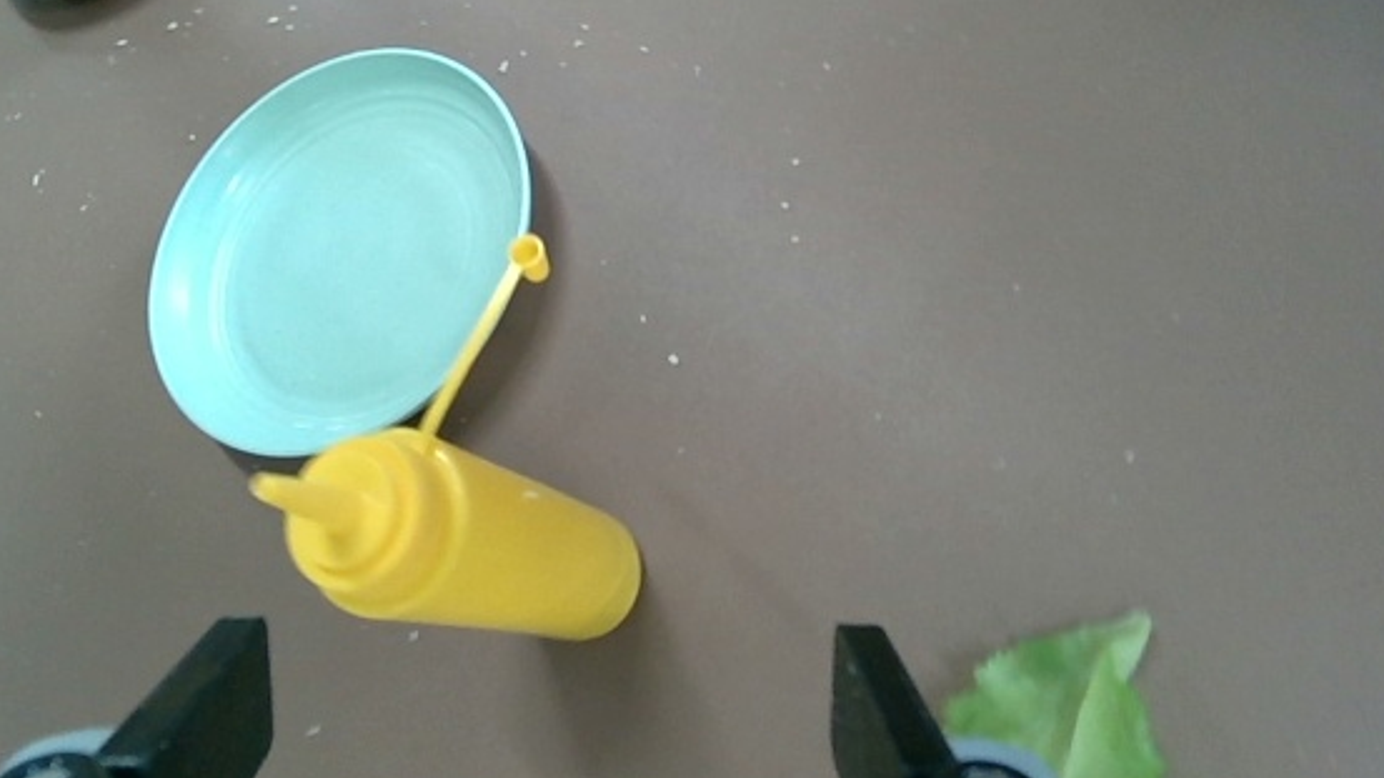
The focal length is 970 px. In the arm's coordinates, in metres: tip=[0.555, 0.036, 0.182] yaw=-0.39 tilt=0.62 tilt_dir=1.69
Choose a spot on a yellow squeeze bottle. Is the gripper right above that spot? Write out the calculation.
Yellow squeeze bottle: pixel (409, 529)
Where the gripper would land: (778, 681)
Offset right in the image ≈ -0.056 m
Offset up in the image ≈ 0.030 m
Image right, in the arm's axes = (cos(yaw), sin(yaw)) = (cos(-0.39), sin(-0.39)) = (0.925, -0.380)
Image up, in the arm's axes = (-sin(yaw), cos(yaw)) = (0.380, 0.925)
Move = offset right × image right + offset up × image up = -0.056 × (0.925, -0.380) + 0.030 × (0.380, 0.925) = (-0.040, 0.049) m
Goal = tip + move = (0.555, 0.036) + (-0.040, 0.049) = (0.515, 0.085) m
Distance to move = √((-0.040)² + 0.049²) = 0.063 m
Lined up (within 0.02 m)? 0.063 ≥ 0.02, so no
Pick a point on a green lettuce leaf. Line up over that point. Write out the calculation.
Green lettuce leaf: pixel (1054, 696)
Where the gripper would land: (778, 681)
Offset right in the image ≈ 0.086 m
Offset up in the image ≈ -0.008 m
Image right, in the arm's axes = (cos(yaw), sin(yaw)) = (cos(-0.39), sin(-0.39)) = (0.925, -0.380)
Image up, in the arm's axes = (-sin(yaw), cos(yaw)) = (0.380, 0.925)
Move = offset right × image right + offset up × image up = 0.086 × (0.925, -0.380) + (-0.008) × (0.380, 0.925) = (0.077, -0.040) m
Goal = tip + move = (0.555, 0.036) + (0.077, -0.040) = (0.632, -0.004) m
Distance to move = √(0.077² + (-0.040)²) = 0.087 m
Lined up before the move (within 0.02 m)? 0.087 ≥ 0.02, so no
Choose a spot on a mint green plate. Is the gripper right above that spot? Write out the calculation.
Mint green plate: pixel (331, 253)
Where the gripper would land: (778, 681)
Offset right in the image ≈ -0.194 m
Offset up in the image ≈ 0.193 m
Image right, in the arm's axes = (cos(yaw), sin(yaw)) = (cos(-0.39), sin(-0.39)) = (0.925, -0.380)
Image up, in the arm's axes = (-sin(yaw), cos(yaw)) = (0.380, 0.925)
Move = offset right × image right + offset up × image up = -0.194 × (0.925, -0.380) + 0.193 × (0.380, 0.925) = (-0.106, 0.252) m
Goal = tip + move = (0.555, 0.036) + (-0.106, 0.252) = (0.449, 0.288) m
Distance to move = √((-0.106)² + 0.252²) = 0.273 m
Lined up (within 0.02 m)? 0.273 ≥ 0.02, so no
